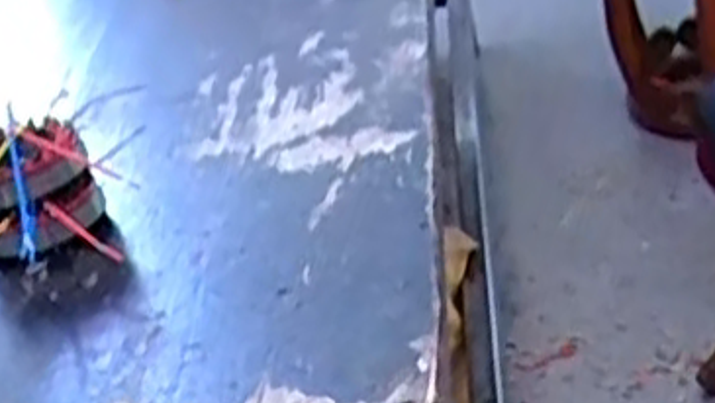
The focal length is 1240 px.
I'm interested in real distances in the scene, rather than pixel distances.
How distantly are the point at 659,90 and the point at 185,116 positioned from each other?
3.556ft

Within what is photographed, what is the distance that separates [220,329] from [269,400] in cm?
8.6

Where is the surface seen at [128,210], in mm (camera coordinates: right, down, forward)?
(-155, 6, 863)

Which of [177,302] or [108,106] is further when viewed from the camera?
[108,106]

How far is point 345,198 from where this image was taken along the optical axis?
0.797 meters

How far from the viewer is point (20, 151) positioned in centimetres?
82.8

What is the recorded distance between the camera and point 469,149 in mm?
1737

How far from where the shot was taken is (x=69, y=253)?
82.1cm

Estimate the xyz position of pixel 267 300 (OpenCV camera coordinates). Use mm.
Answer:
(-51, 56, 707)

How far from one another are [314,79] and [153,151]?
0.145m

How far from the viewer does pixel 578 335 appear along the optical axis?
4.856ft

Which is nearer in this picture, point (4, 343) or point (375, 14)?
point (4, 343)

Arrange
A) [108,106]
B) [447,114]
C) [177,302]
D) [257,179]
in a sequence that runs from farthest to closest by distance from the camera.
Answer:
[447,114]
[108,106]
[257,179]
[177,302]

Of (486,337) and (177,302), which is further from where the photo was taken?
(486,337)

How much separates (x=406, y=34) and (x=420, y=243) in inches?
12.97

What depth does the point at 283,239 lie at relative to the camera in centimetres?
78.0

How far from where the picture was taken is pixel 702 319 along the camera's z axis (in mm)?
1440

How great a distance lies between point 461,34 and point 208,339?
1.578m

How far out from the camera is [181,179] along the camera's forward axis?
0.886m

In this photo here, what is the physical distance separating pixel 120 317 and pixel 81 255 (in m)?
0.081

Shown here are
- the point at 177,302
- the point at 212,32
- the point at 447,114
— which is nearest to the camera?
the point at 177,302

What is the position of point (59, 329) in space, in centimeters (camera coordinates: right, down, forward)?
(-17.8, 7.7, 76.1)

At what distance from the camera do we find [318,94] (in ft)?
3.138
